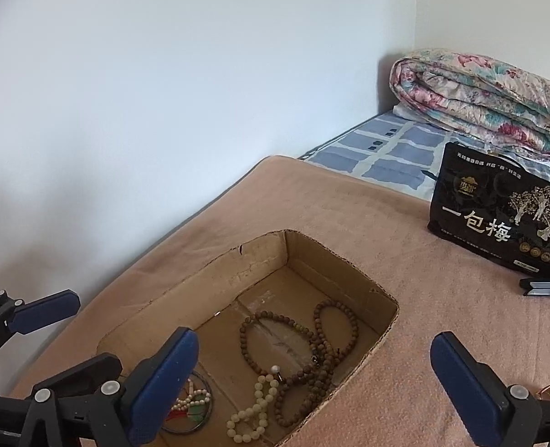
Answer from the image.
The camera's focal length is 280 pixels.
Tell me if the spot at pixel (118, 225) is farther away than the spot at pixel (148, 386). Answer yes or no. Yes.
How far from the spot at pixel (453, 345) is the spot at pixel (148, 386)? Somewhere around 10.7 centimeters.
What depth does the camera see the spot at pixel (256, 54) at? I'd estimate 46.1 centimeters.
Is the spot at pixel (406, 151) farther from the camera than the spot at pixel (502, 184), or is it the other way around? The more distant is the spot at pixel (406, 151).
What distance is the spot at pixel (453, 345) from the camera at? About 8.1 centimeters.
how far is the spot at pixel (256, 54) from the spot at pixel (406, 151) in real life That's roughly 46.5 centimeters.
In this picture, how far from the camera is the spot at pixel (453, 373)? Around 7.3 centimeters.
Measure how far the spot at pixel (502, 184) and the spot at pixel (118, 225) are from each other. Best guess: 54.6 centimeters.
